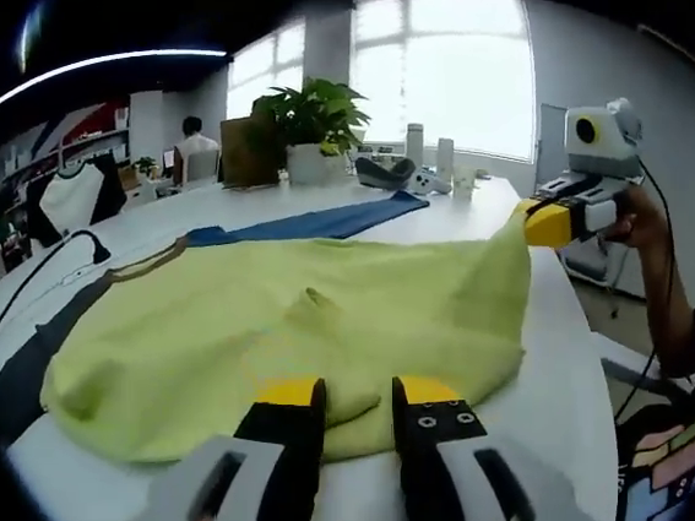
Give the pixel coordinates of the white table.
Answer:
(574, 378)

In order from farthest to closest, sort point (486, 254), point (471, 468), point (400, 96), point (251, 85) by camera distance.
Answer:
point (251, 85), point (400, 96), point (486, 254), point (471, 468)

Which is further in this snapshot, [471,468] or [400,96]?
[400,96]

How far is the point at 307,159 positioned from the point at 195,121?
6.975 feet

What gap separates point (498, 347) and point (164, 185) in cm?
297.3

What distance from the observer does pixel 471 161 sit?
6.159ft

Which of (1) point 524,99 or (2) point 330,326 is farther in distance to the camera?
(1) point 524,99

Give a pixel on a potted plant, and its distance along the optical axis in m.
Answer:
[310,126], 0.704 m

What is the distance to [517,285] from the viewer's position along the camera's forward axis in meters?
0.136

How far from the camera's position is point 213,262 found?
254 millimetres

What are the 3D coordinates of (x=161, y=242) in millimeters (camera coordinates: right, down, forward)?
(-299, -30, 334)

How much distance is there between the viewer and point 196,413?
3.80 inches

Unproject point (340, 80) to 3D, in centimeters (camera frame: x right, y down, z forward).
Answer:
(-10.2, -185.9, 219.4)

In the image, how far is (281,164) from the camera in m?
0.841

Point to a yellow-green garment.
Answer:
(267, 327)

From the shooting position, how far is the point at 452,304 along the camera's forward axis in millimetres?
155

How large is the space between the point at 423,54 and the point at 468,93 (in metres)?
0.573

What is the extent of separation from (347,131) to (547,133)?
1.481 meters

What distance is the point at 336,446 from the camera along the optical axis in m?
0.089

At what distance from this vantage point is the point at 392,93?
2.034 metres
